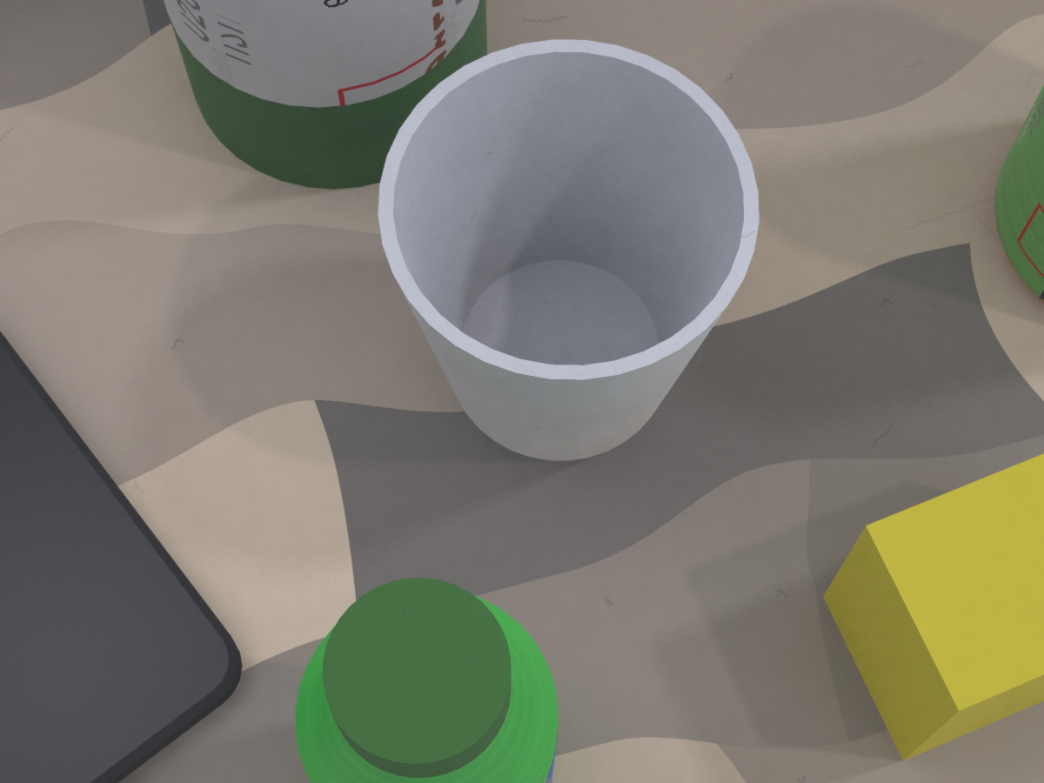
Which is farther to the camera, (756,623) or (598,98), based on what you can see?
(756,623)

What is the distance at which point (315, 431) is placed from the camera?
43.2cm

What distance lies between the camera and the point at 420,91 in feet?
1.400

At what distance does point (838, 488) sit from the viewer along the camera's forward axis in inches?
16.81

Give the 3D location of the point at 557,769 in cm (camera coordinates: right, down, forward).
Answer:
(0.8, 8.3, 40.3)

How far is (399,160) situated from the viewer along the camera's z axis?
368mm

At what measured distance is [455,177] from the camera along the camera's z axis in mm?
397

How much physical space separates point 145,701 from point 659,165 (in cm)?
16.2

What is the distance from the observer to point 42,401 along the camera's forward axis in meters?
0.425

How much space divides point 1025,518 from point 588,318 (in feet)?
0.389

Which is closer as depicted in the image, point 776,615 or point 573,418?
point 573,418

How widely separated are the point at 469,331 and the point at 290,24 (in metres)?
0.088

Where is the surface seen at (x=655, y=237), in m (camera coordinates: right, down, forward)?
(0.030, -0.035, 0.418)

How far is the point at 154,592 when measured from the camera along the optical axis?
16.09 inches

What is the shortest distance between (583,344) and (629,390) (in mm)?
68

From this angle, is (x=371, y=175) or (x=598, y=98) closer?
(x=598, y=98)

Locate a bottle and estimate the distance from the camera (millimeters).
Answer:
(426,692), 289 millimeters

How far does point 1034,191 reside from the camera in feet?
1.371
